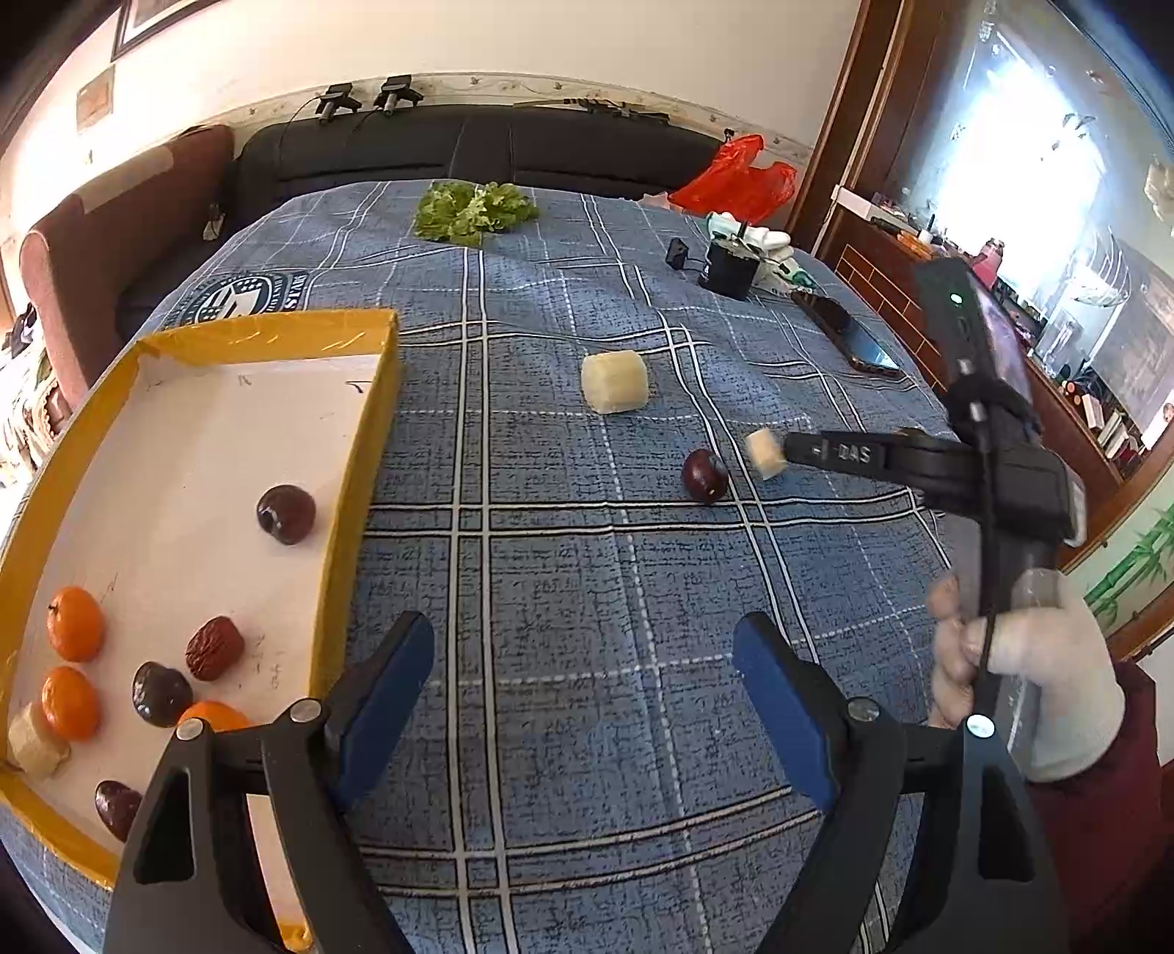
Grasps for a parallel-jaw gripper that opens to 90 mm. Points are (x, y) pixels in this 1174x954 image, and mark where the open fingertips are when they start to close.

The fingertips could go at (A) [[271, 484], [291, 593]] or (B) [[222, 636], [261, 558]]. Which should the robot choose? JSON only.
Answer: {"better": "A", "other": "misses"}

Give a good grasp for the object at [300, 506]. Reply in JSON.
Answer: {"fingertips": [[274, 591], [316, 475]]}

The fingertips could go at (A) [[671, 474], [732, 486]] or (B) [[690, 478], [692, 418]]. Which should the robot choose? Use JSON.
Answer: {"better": "A", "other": "finger_hits_object"}

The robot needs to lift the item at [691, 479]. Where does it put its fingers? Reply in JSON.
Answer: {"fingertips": [[664, 461], [740, 503]]}

